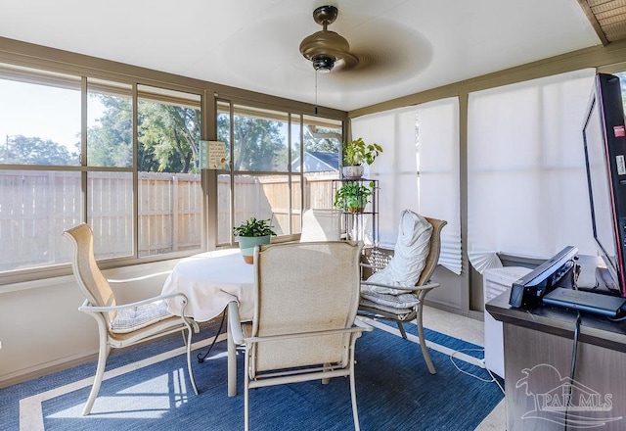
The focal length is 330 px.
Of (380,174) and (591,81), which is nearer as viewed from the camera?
(591,81)

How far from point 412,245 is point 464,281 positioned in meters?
1.29

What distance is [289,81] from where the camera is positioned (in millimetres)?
3146

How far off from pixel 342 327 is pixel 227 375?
1.18 meters

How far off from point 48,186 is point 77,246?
1002 millimetres

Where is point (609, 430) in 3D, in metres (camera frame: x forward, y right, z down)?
(0.72, 0.66, 0.48)

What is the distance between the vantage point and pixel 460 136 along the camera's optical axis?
128 inches

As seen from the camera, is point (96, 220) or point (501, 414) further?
point (96, 220)

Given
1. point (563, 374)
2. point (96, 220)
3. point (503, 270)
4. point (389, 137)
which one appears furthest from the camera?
point (389, 137)

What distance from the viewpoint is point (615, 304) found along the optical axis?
0.83 m

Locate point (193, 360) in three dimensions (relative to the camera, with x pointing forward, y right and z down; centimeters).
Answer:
(249, -92, 111)

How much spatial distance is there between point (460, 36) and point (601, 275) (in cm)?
179

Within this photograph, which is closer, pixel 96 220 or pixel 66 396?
pixel 66 396

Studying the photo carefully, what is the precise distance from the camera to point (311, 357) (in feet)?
5.23

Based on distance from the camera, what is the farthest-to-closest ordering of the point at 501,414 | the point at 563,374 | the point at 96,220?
the point at 96,220 → the point at 501,414 → the point at 563,374

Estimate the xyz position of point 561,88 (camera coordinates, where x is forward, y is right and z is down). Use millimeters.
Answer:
(2605, 1989, -1012)

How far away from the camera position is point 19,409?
6.35 feet

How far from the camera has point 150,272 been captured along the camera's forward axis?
112 inches

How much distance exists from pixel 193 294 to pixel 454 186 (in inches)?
104

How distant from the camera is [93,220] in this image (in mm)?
2688

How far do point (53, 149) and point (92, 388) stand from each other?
1742 mm

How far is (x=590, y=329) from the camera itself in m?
0.75

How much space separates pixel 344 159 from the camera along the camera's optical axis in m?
4.01
